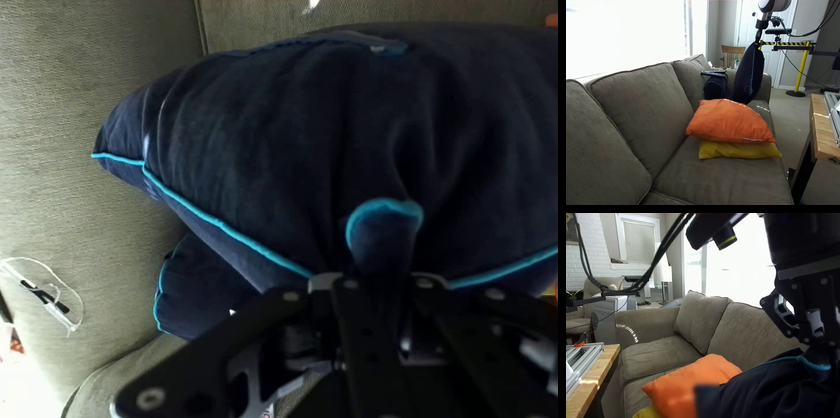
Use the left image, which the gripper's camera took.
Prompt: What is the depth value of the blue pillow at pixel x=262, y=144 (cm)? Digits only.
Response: 18.0

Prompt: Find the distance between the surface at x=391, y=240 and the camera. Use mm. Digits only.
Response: 141

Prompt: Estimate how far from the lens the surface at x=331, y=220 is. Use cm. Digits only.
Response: 16.1

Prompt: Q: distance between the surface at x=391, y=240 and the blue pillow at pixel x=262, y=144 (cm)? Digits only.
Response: 7.0

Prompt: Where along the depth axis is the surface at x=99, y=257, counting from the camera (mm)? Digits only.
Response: 613

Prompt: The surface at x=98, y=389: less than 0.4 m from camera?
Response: no

